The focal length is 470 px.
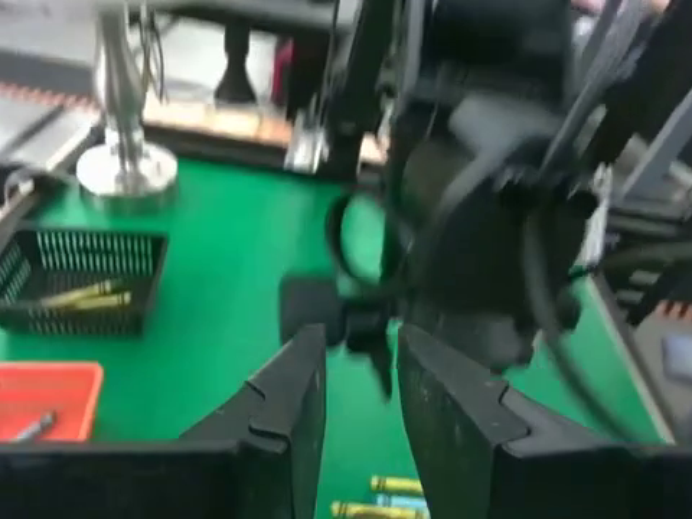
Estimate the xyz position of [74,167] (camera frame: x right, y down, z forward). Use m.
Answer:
(-0.368, -0.124, 0.611)

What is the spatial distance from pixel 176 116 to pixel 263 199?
0.848ft

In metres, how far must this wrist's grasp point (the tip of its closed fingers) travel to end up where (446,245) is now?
0.075

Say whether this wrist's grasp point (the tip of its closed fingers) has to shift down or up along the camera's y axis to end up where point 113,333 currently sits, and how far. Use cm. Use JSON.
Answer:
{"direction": "down", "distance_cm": 5.1}

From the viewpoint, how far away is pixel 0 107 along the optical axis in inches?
90.45

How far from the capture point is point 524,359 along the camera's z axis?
230 mm

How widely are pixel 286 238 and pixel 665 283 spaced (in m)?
0.642

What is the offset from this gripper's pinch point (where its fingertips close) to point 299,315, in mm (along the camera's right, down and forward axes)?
(-33, 14, 176)

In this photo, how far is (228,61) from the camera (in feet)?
8.664

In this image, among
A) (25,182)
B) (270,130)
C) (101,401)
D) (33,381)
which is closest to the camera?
(33,381)

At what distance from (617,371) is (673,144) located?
2160mm

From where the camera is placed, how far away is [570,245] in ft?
0.593

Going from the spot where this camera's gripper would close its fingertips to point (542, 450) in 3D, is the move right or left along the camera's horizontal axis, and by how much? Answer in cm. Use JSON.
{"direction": "right", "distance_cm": 1.8}

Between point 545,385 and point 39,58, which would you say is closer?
point 545,385

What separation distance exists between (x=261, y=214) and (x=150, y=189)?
0.145 m

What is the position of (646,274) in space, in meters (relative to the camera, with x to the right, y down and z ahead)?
(0.492, 0.025, 0.787)

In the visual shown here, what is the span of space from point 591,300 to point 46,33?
373.9 centimetres

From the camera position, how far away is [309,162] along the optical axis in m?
0.716

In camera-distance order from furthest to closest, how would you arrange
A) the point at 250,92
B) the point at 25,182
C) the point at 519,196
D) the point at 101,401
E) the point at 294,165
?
the point at 250,92 → the point at 294,165 → the point at 25,182 → the point at 101,401 → the point at 519,196

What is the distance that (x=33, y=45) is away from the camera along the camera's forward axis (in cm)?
288.9

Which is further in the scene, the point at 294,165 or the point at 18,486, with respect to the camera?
the point at 294,165

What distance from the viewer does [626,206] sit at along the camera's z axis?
802mm

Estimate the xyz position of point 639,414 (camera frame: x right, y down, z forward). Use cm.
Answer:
(30.2, 16.0, 49.3)

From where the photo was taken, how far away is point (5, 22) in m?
3.071

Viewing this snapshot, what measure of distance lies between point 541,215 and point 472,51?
0.086 meters

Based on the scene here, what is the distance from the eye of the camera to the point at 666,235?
0.759 meters

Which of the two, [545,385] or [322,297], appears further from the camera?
[545,385]
